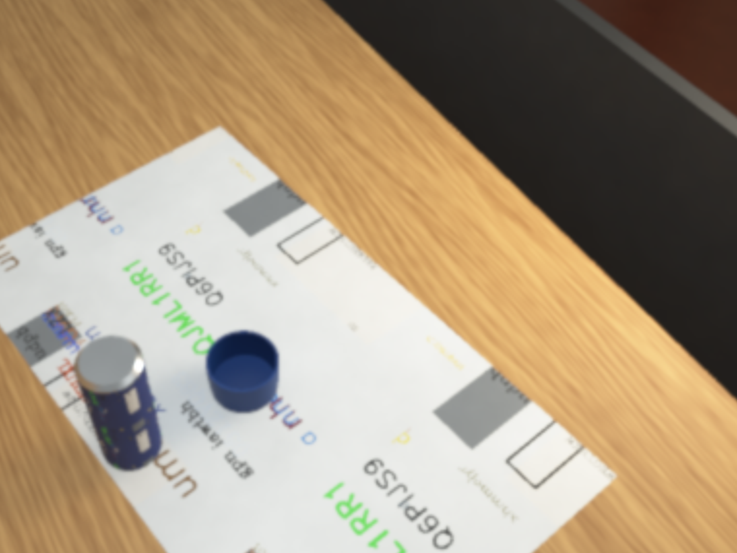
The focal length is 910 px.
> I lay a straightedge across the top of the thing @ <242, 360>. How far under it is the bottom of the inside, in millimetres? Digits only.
34
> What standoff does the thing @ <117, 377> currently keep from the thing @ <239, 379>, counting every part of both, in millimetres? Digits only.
56
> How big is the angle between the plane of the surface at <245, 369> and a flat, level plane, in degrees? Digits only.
0
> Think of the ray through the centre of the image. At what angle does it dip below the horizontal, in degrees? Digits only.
50
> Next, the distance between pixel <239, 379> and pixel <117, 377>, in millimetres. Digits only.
173
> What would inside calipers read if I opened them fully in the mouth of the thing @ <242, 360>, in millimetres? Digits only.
61
